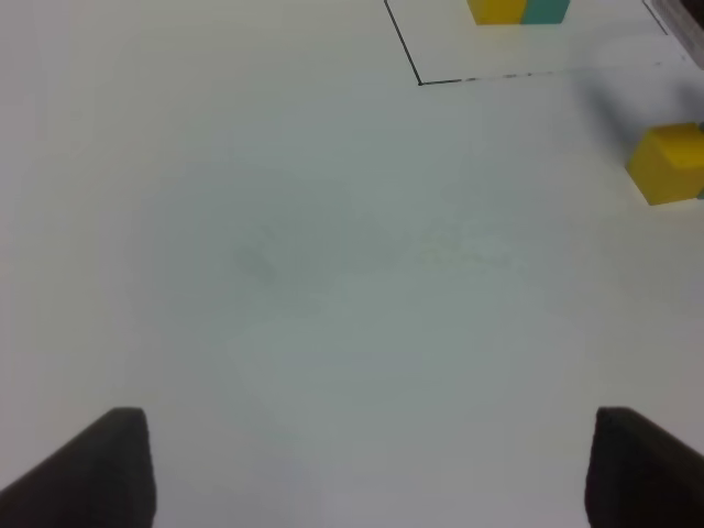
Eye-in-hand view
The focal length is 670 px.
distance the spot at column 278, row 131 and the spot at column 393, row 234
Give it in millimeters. Straight line: 116mm.
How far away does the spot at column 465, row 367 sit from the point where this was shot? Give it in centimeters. The spot at column 465, row 367 sits about 37.7cm away.
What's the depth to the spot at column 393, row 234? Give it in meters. The depth is 0.427m.
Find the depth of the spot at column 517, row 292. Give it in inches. 16.2in.
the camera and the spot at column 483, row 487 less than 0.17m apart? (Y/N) N.
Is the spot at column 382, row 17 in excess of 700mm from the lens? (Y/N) N.
